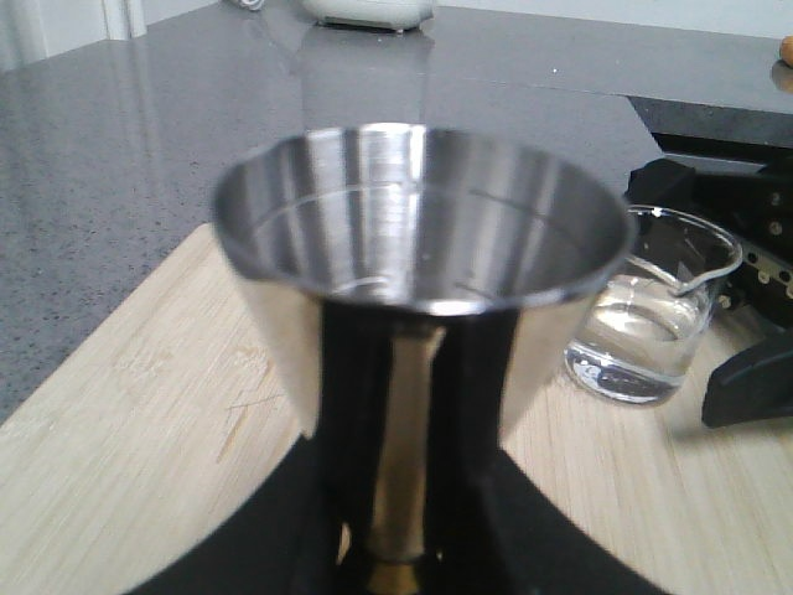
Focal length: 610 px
Q: Estimate the distance between the fingertips and the jigger. Give it in inches. Leave out the unit.
A: 1.7
